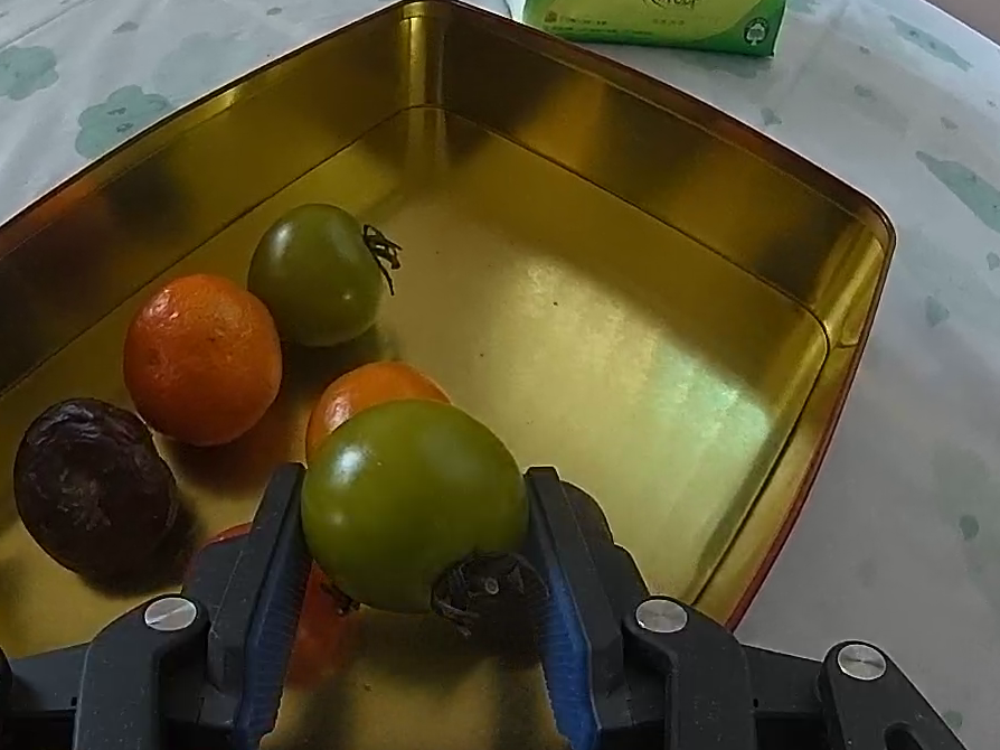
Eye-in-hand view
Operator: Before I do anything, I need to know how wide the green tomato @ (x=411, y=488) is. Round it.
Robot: About 0.03 meters.
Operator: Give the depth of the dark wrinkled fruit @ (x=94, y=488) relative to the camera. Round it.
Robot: About 0.13 meters.
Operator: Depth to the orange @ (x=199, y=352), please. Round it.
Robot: About 0.15 meters.
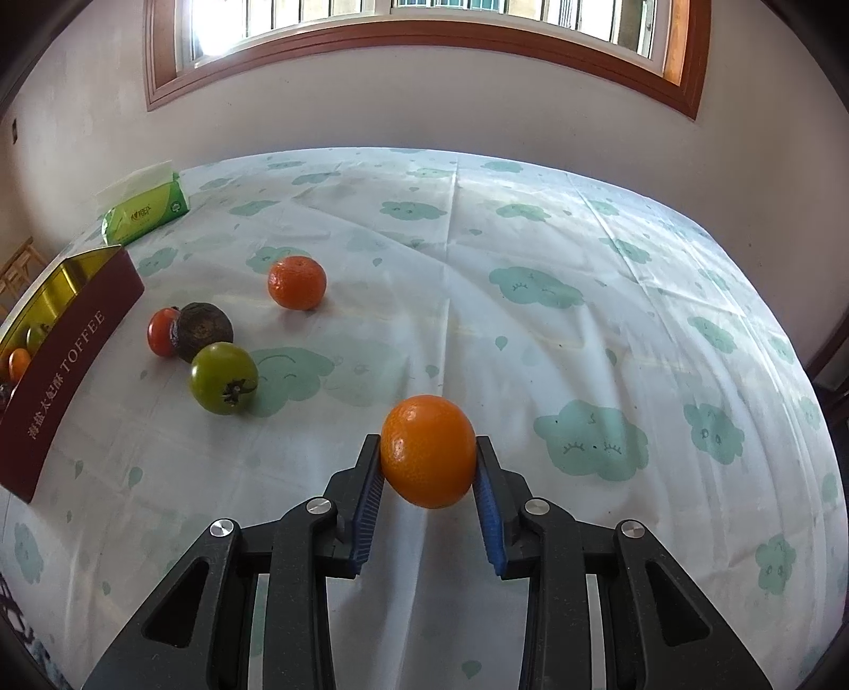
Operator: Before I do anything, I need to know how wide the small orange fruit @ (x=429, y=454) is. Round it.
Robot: About 0.03 meters.
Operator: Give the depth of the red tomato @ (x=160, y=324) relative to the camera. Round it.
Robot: About 0.15 meters.
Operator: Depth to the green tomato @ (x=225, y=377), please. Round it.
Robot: About 0.13 meters.
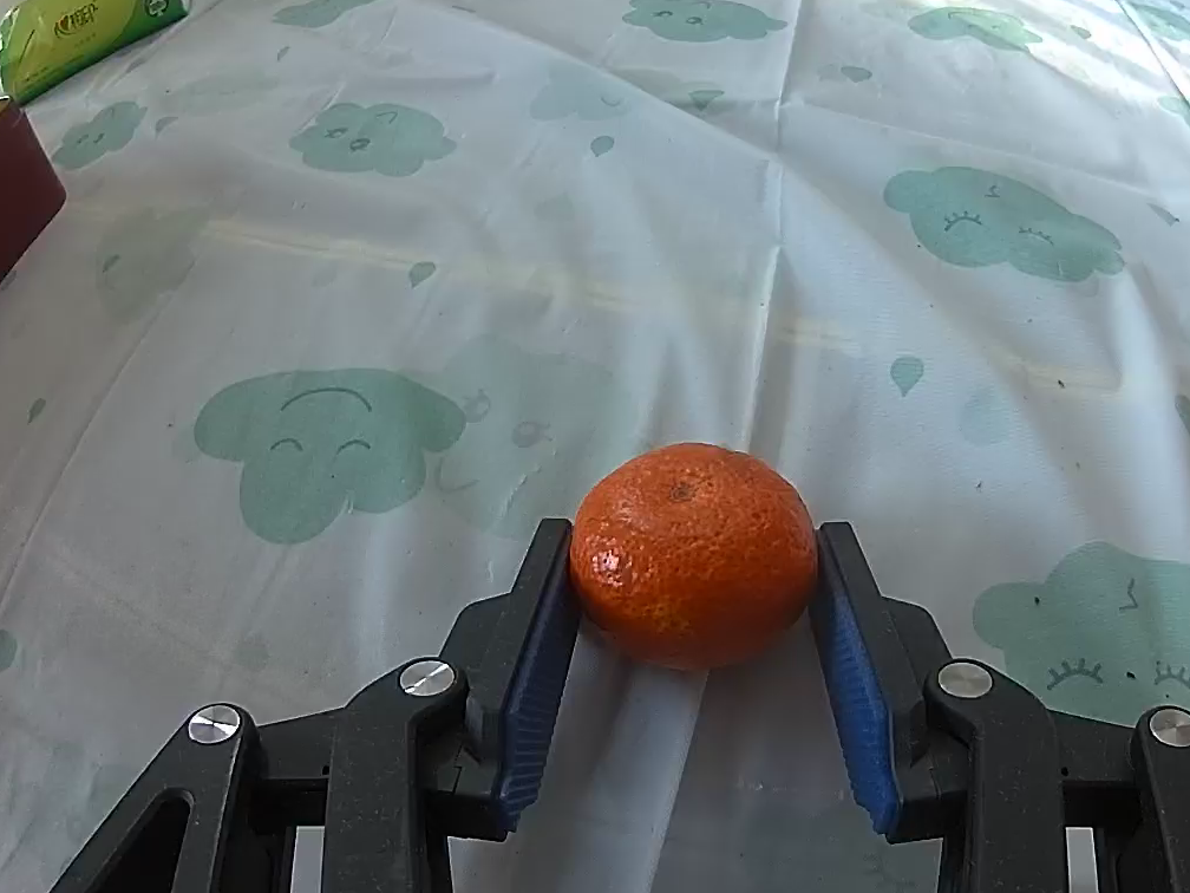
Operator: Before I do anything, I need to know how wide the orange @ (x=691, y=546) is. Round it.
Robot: About 0.04 meters.
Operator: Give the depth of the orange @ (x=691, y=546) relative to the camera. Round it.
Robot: About 0.10 meters.
